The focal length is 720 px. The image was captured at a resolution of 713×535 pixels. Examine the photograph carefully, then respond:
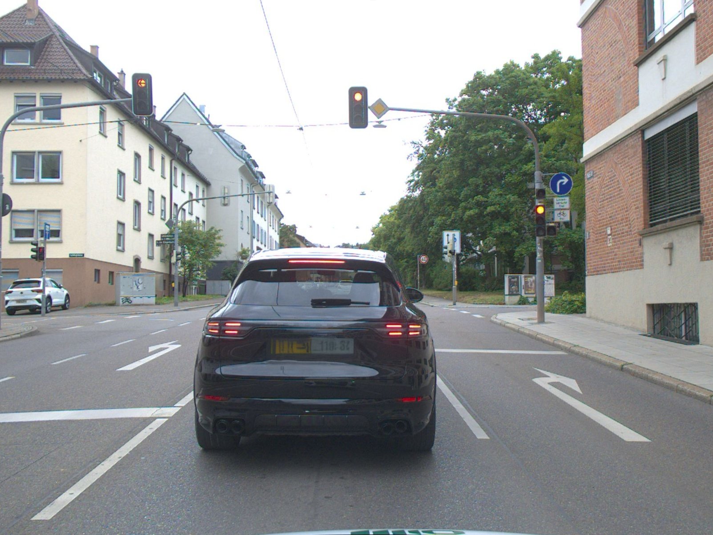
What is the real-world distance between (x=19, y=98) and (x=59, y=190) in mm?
5062

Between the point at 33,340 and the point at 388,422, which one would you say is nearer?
the point at 388,422

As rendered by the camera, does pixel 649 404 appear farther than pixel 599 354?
No

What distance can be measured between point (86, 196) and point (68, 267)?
11.7ft

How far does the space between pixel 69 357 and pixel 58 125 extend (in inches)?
1077

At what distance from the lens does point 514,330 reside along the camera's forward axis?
1876 cm

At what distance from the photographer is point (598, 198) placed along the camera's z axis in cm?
1897

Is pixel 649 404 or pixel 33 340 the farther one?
pixel 33 340

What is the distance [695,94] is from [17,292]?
28.8 meters

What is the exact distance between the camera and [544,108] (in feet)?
137

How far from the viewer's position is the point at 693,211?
45.8ft

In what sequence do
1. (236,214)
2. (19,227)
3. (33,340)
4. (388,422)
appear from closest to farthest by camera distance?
(388,422)
(33,340)
(19,227)
(236,214)

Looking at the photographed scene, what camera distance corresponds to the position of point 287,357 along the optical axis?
531cm

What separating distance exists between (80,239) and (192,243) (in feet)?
52.4

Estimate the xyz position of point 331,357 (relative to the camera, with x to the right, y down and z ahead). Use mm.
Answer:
(-185, 625, 5255)

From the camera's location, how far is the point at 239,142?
70422mm

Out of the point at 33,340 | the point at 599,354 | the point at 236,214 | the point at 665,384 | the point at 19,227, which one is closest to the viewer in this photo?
the point at 665,384

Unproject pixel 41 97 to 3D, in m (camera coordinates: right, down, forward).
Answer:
(-16.31, -8.38, 37.49)

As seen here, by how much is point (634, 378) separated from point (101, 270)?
3371 cm

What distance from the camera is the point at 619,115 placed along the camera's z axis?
57.3 feet

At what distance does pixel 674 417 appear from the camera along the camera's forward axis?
7.69 metres

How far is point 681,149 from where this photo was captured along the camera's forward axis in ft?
47.5

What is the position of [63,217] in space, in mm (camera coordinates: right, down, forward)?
(-15019, -2421, 37150)
